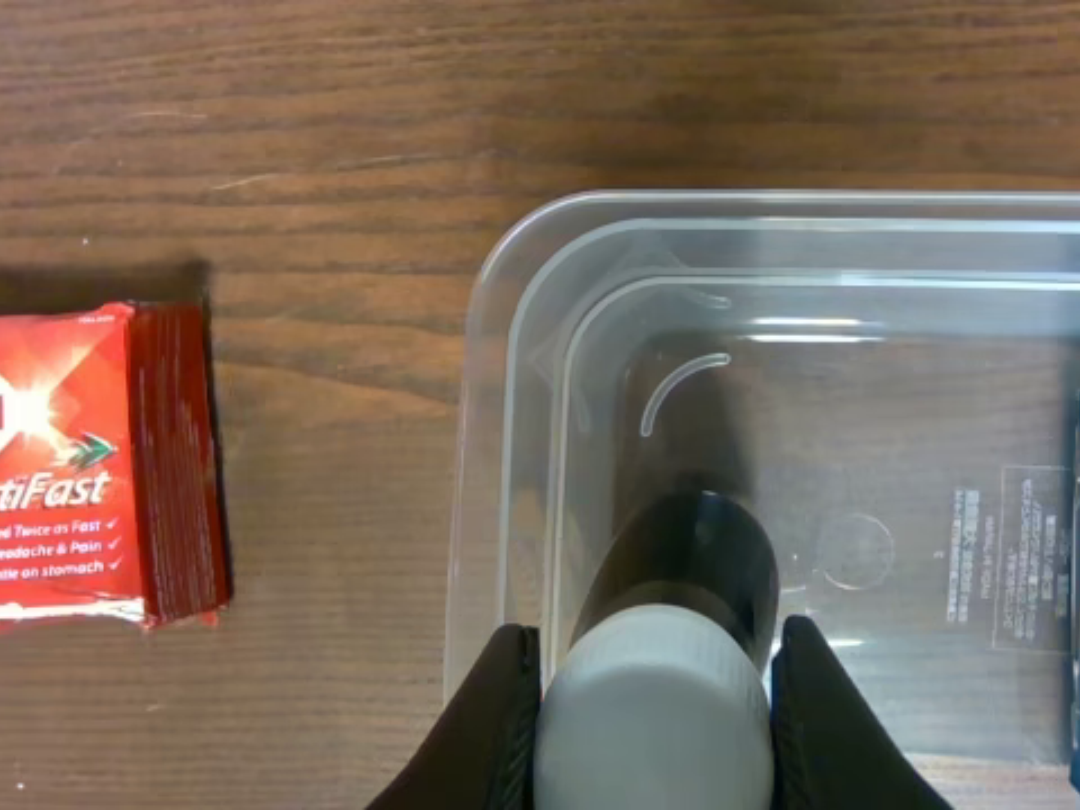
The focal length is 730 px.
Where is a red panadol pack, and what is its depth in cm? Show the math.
Location: (64, 507)
Endpoints: (44, 319), (67, 615)
Size in the image = √((67 − 44)² + (615 − 319)²) = 297 px
True size ≈ 7.3 cm
Depth = focal length × true size ÷ size in the image = 730 × 7.3 ÷ 297 = 17.9 cm
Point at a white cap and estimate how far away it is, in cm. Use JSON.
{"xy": [653, 727], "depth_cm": 7.9}
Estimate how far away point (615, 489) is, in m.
0.200
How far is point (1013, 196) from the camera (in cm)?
19.2
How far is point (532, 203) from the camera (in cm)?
20.3
